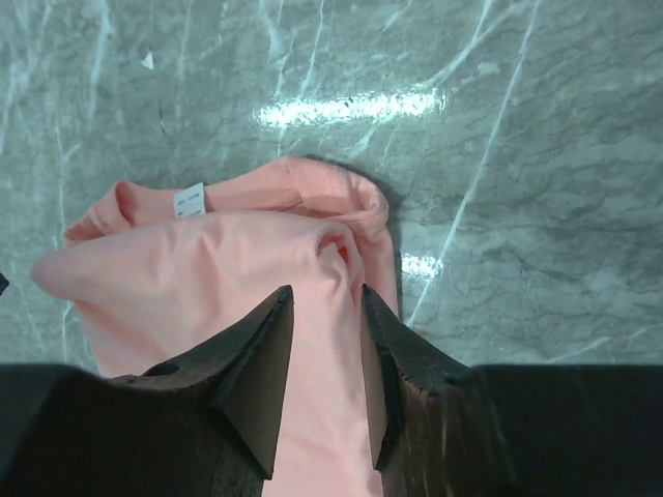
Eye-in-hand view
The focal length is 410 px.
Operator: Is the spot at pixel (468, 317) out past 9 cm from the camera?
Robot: yes
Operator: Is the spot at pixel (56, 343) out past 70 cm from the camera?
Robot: no
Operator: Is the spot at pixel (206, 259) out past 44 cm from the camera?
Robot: no
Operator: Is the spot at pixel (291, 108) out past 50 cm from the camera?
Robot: no
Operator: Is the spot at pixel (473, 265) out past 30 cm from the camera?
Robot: no
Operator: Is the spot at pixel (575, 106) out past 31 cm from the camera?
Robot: no
